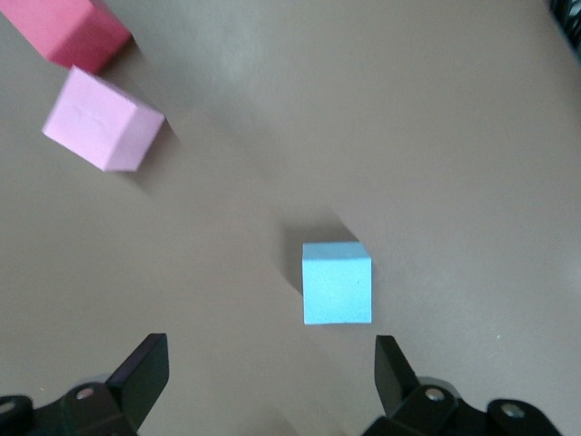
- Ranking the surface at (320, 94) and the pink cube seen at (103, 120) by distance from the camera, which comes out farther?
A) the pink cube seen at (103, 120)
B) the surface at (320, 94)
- B
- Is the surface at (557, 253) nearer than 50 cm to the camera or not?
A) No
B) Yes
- B
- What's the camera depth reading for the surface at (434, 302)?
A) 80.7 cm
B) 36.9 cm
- B
